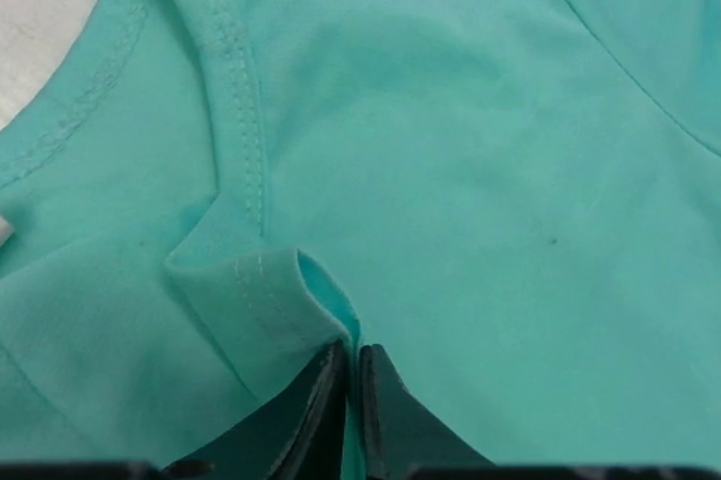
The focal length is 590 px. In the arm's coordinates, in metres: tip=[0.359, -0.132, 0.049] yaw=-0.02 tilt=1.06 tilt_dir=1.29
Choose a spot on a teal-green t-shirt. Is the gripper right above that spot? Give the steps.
Teal-green t-shirt: at (522, 133)
Going straight down, the gripper lands at: (320, 353)
Error right in the image ≈ 0.073 m
Error up in the image ≈ 0.079 m
Image right, in the arm's axes = (cos(yaw), sin(yaw)) = (cos(-0.02), sin(-0.02)) = (1.000, -0.020)
Image up, in the arm's axes = (-sin(yaw), cos(yaw)) = (0.020, 1.000)
Move = error right × image right + error up × image up = 0.073 × (1.000, -0.020) + 0.079 × (0.020, 1.000) = (0.075, 0.078) m
New position = tip + move = (0.359, -0.132) + (0.075, 0.078) = (0.434, -0.054) m
Distance to move = √(0.075² + 0.078²) = 0.108 m
Lined up (within 0.02 m)? 0.108 ≥ 0.02, so no
